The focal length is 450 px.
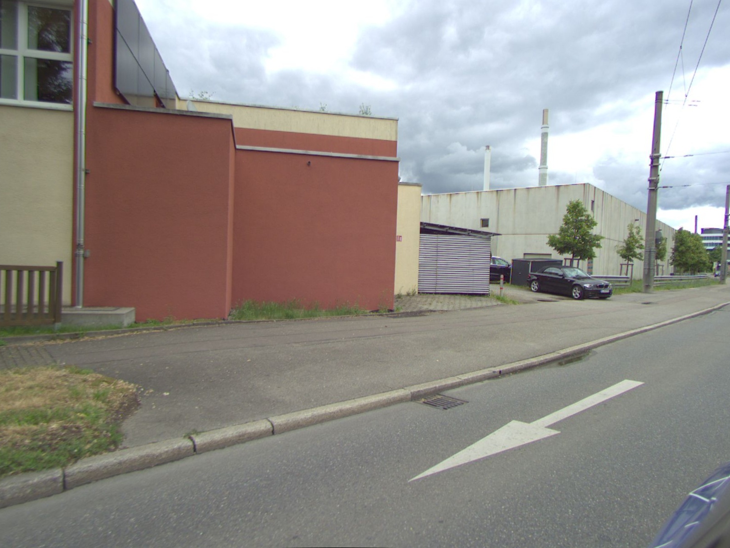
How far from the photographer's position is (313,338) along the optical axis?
773 centimetres

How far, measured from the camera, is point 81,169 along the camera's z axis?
7.89 m

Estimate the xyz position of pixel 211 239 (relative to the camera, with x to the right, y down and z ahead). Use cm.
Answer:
(-303, -66, 874)

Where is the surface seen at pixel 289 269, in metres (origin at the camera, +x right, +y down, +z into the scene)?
(-1.97, -0.11, 11.62)

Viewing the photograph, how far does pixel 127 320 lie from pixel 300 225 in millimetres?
5034

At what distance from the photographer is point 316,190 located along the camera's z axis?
1169cm

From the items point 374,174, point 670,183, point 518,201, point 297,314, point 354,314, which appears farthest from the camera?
point 518,201

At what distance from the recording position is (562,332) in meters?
10.4

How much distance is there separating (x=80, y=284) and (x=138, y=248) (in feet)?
3.87

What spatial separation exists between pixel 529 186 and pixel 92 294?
115 feet

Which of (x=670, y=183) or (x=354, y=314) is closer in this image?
(x=354, y=314)

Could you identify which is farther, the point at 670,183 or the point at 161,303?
the point at 670,183

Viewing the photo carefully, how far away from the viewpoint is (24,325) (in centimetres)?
718

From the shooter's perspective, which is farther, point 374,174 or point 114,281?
point 374,174

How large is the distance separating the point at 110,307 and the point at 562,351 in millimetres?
8274

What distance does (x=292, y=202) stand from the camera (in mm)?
11578

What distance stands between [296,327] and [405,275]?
8040 mm

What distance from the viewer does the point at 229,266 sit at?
31.8 ft

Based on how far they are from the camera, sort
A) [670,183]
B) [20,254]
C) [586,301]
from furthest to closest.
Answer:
[670,183] → [586,301] → [20,254]

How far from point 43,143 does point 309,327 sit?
19.3ft

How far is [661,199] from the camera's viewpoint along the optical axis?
26.9 m

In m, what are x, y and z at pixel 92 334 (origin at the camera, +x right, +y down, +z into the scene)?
(-4.40, 0.94, 7.10)

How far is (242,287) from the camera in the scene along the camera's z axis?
37.3ft
